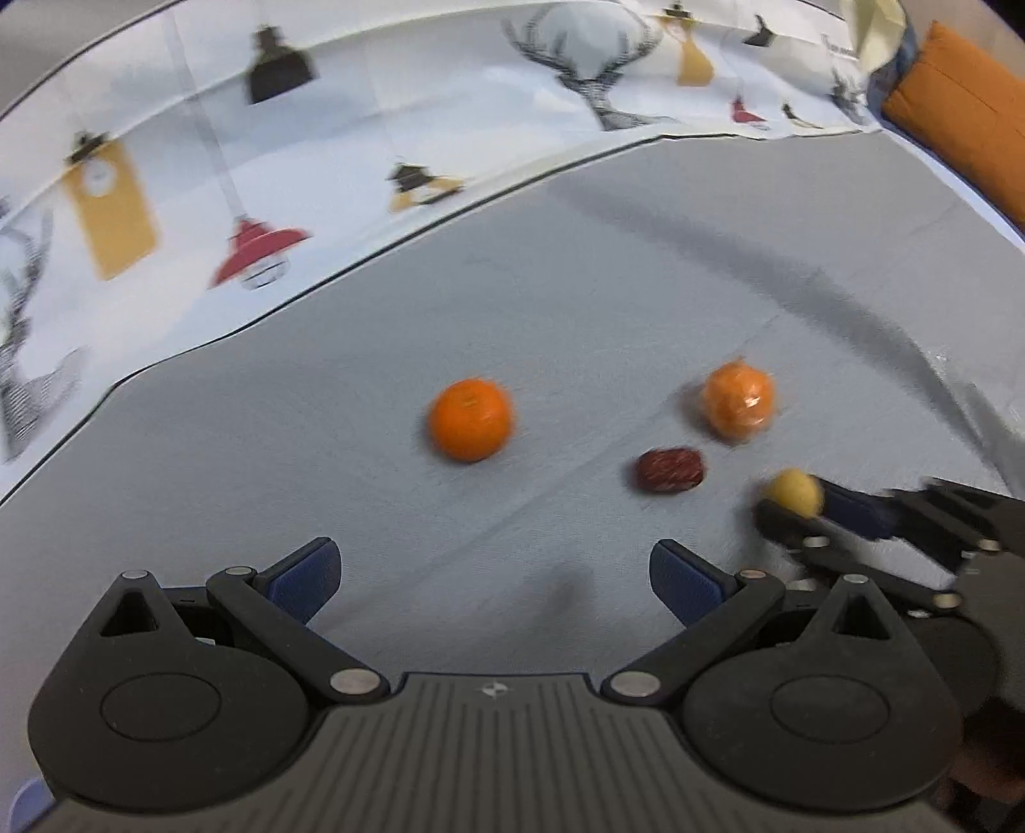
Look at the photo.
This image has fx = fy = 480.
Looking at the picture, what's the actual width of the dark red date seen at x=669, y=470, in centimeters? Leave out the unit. 2.1
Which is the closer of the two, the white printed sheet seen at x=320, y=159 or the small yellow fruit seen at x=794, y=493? small yellow fruit
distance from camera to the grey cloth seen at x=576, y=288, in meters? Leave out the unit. 0.278
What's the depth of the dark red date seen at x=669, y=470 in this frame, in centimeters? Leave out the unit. 20.1
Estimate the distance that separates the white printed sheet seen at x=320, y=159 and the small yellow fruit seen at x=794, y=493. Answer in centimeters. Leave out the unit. 39.7
